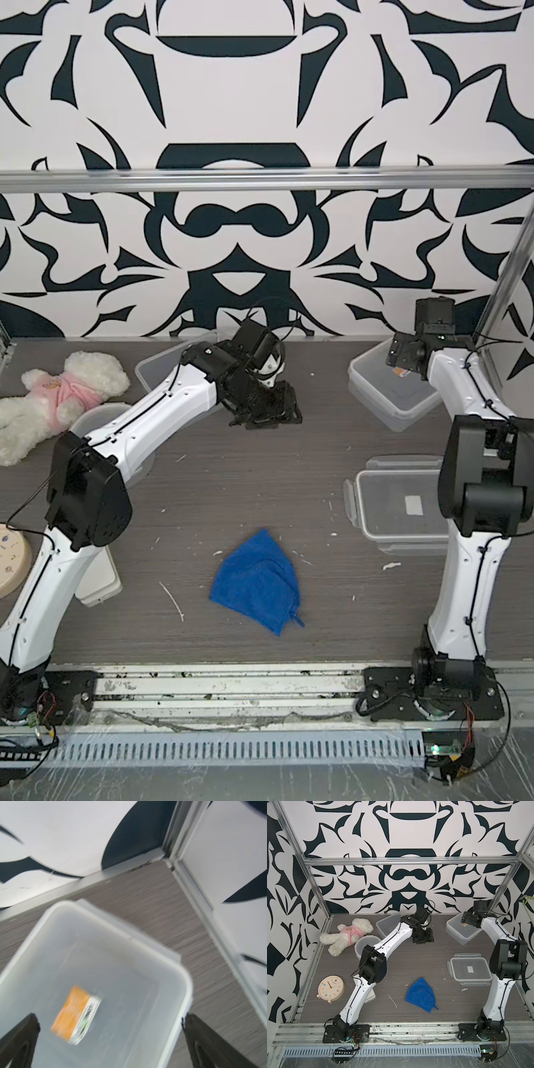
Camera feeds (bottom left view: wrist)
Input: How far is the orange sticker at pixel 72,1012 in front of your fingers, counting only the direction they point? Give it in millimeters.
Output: Roughly 29 mm.
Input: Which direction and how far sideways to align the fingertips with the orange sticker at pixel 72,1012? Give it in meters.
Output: 0.041 m left.
